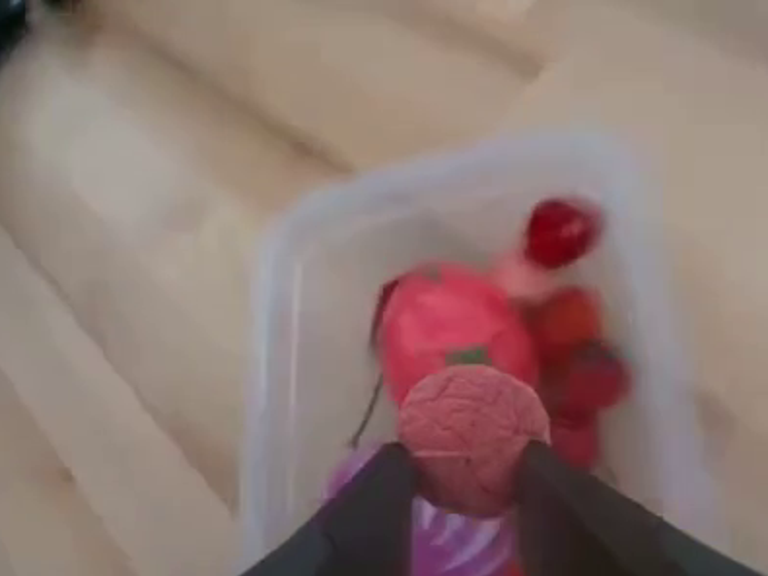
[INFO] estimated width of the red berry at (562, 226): 2.1 centimeters
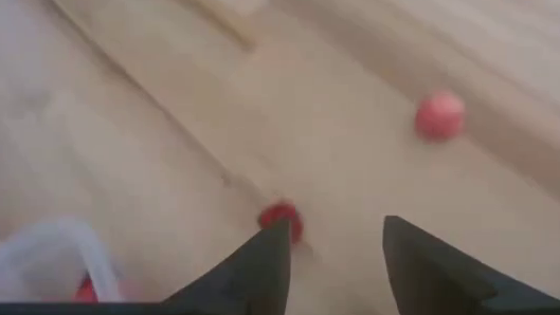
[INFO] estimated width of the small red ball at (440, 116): 2.7 centimeters
